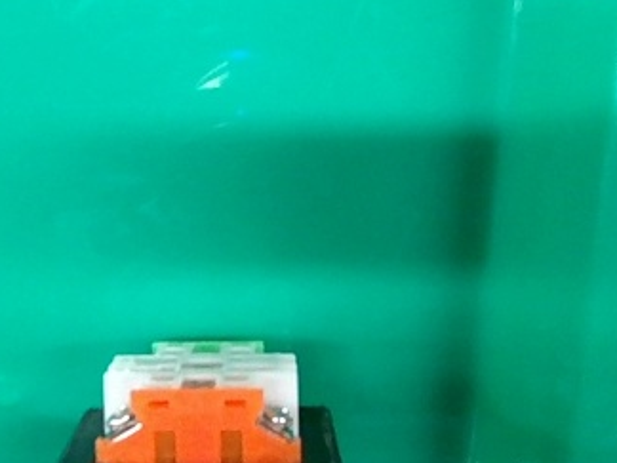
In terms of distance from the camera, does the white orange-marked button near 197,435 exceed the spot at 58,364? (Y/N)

N

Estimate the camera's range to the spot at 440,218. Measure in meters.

0.159 meters

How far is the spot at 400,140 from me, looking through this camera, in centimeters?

15.4 centimeters

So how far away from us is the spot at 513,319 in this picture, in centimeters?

15.4 centimeters

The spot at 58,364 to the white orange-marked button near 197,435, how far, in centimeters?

4.7 centimeters

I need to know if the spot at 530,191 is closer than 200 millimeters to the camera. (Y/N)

Y

